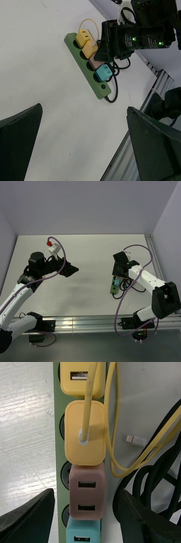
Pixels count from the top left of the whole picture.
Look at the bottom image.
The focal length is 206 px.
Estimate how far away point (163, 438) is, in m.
0.204
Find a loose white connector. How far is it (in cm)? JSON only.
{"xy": [136, 440], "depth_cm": 20.5}
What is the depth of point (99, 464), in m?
0.146
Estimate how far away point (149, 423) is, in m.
0.203
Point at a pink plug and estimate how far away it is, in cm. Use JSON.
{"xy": [87, 490], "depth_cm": 14.4}
